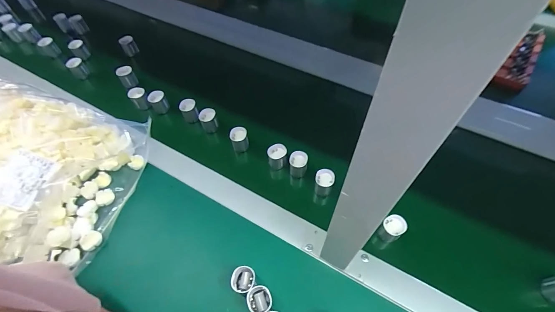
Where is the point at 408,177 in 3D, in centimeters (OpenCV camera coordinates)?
(7.5, 1.3, 16.2)

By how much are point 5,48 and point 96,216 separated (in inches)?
28.65

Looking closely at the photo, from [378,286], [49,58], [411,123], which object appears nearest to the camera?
[411,123]

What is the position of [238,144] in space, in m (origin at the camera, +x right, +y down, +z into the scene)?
(-0.067, -0.020, 0.486)

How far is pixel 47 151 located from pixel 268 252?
1.252ft

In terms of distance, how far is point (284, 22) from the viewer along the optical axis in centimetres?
121.8

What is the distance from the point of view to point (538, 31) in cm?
62.4

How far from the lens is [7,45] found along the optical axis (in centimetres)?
79.6

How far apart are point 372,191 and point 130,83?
24.08 inches

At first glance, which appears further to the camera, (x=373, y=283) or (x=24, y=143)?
(x=24, y=143)

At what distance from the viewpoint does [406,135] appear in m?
0.14

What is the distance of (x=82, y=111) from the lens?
1.612 feet

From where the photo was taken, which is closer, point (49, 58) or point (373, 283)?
point (373, 283)

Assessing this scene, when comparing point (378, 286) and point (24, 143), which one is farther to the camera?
point (24, 143)

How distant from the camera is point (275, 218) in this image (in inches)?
16.91

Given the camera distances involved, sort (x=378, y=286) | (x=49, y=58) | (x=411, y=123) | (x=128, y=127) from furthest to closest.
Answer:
(x=49, y=58) → (x=128, y=127) → (x=378, y=286) → (x=411, y=123)

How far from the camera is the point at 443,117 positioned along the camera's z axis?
121 mm

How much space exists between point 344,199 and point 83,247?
1.287 feet

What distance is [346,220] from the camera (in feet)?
0.81

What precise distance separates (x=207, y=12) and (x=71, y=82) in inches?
16.14

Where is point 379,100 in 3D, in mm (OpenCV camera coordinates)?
(47, -26, 131)

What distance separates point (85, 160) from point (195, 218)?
21.7cm

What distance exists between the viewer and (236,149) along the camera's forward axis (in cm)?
49.9
